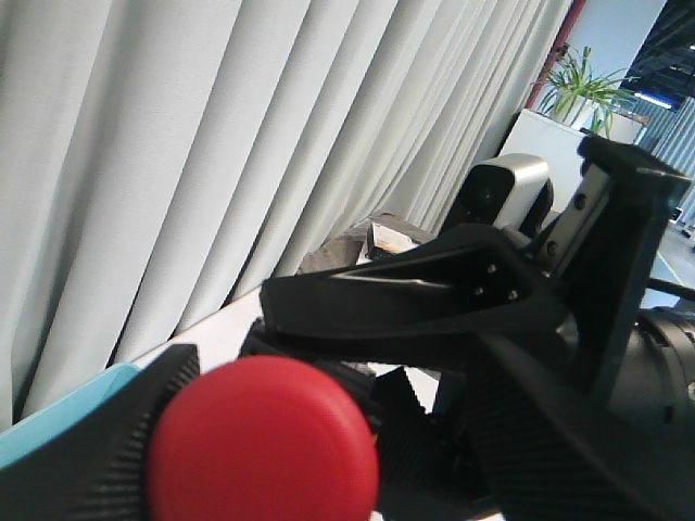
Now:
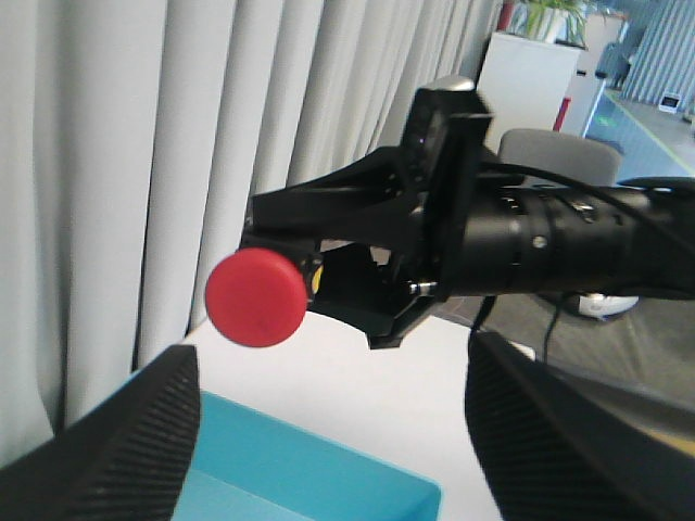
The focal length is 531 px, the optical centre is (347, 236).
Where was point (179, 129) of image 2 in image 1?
[223, 124]
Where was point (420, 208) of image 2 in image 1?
moved
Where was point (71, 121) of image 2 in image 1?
[122, 88]
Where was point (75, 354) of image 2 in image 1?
[59, 331]
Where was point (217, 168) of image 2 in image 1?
[246, 173]
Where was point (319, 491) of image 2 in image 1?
out of view
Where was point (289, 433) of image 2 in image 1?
hidden
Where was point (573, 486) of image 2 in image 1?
on the gripper
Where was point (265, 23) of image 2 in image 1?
[328, 41]
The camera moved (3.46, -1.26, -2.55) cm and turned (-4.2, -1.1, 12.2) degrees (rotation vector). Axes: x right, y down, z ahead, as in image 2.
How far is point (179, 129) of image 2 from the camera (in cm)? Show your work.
Match in image 1: (223, 124)
Lens distortion: small
Corrected for the turn = (223, 124) rotated by (4.2, 1.1, -12.2) degrees = (206, 112)
Disparity in x = 206 − 179 = 27 px
Pixels from centre = 206 − 347 = -141 px
Depth = (focal length × move right − pixels from centre × move ahead) ÷ disparity = (531 × 3.46 − (-141) × (-2.55)) ÷ 27 = (1837.26 − 359.55) ÷ 27 = 1477.71 ÷ 27 = 54.7 cm
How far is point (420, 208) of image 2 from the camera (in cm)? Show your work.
Match in image 1: it moved, so can't triangulate
Depth by eye ≈ 23.1 cm
